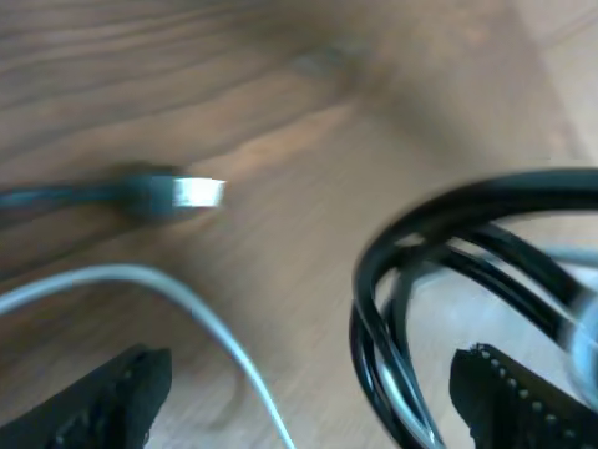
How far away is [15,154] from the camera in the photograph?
13.5 centimetres

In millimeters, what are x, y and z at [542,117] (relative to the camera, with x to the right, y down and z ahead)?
(330, -144, 532)

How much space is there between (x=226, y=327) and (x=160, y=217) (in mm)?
51

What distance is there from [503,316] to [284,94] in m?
0.237

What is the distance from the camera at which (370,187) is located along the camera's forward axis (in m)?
0.248

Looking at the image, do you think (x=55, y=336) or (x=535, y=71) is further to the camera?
(x=535, y=71)

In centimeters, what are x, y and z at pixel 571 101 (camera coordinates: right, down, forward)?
(42.9, -19.4, 61.7)

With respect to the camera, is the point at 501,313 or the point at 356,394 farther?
the point at 501,313

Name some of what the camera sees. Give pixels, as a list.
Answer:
- black cable (537,188)

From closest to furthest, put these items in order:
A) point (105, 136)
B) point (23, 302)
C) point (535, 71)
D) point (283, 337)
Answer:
1. point (23, 302)
2. point (105, 136)
3. point (283, 337)
4. point (535, 71)

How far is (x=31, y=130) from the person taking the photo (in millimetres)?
140

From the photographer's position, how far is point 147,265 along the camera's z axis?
0.152 m

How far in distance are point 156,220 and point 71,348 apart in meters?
0.053

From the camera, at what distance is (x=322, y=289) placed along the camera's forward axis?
0.661 feet

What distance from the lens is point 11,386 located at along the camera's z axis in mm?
118

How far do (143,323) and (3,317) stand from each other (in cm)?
4.1

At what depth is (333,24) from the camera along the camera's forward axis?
27.3 centimetres

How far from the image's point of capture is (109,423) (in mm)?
77
